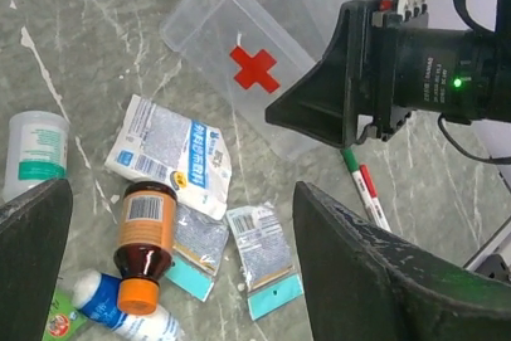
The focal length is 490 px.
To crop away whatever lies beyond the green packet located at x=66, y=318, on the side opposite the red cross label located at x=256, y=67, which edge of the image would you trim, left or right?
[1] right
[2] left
[2]

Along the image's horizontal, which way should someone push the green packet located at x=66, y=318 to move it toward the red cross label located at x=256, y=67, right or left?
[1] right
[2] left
[1]

